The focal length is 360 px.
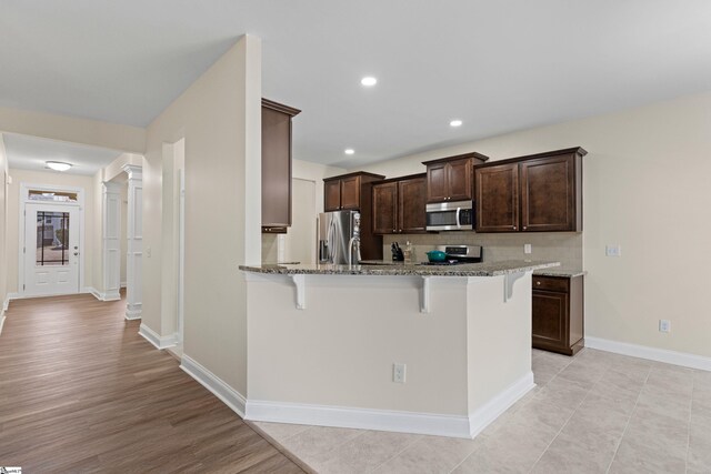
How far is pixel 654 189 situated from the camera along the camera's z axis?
3.76 m

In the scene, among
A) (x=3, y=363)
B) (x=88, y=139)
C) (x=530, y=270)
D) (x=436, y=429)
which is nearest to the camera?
(x=436, y=429)

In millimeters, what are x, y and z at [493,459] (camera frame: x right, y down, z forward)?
(769, 1235, 2006)

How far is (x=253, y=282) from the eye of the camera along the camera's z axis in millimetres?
2488

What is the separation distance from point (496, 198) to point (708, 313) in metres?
2.31

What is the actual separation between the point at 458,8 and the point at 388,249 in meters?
4.37

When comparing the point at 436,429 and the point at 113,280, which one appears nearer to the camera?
the point at 436,429

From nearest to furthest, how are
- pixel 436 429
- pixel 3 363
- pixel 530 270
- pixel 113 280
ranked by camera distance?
pixel 436 429 < pixel 530 270 < pixel 3 363 < pixel 113 280

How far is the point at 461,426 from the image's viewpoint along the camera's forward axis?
222 centimetres

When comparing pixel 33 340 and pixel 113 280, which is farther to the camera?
pixel 113 280

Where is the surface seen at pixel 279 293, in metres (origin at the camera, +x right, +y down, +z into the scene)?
(-0.52, 0.39, 2.48)

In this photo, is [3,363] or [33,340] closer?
[3,363]

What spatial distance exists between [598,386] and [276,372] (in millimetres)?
2661

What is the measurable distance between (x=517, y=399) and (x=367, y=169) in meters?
4.86

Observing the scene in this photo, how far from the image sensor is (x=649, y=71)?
10.1 ft

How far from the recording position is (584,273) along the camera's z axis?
418 centimetres

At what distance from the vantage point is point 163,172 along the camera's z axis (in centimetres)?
409

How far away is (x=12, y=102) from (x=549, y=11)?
16.2ft

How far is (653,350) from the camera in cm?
376

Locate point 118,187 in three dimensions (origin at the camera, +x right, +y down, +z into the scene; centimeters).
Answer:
(-485, -102, 739)

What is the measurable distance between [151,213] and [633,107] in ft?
18.5

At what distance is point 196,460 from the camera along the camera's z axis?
2.02 meters

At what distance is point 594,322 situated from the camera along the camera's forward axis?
13.7 feet
